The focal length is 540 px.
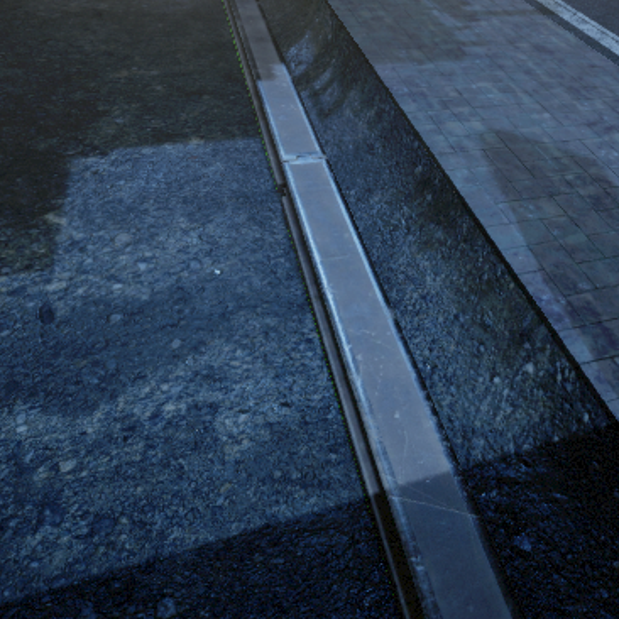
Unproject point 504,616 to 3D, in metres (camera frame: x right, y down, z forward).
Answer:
(1.41, 2.15, 3.92)

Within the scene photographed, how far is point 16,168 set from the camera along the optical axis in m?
9.00

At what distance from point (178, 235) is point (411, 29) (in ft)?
22.1

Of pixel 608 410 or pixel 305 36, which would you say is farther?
pixel 305 36

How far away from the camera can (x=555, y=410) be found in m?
5.02

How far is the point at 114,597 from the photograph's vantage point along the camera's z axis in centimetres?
491

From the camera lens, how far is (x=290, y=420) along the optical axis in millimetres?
5872

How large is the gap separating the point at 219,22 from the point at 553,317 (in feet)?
39.0

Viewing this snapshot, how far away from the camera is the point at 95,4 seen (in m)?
14.0

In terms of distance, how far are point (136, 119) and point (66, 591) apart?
7.71 m

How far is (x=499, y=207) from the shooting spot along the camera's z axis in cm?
647

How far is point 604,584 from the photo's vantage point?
430 cm

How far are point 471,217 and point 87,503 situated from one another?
4989 mm

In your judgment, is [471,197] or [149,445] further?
[471,197]

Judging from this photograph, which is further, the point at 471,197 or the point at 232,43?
the point at 232,43

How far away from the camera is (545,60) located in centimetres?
963

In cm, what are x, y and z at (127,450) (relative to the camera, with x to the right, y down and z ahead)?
(-167, 131, 575)

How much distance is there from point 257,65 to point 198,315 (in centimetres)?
564

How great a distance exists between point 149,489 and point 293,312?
8.06 ft

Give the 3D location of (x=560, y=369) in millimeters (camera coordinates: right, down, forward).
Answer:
(2472, 580, 5061)

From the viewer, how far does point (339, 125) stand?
946 centimetres

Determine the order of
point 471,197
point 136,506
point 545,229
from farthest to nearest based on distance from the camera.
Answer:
point 471,197
point 545,229
point 136,506

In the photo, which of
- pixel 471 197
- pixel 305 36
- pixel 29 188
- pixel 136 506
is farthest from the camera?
pixel 305 36
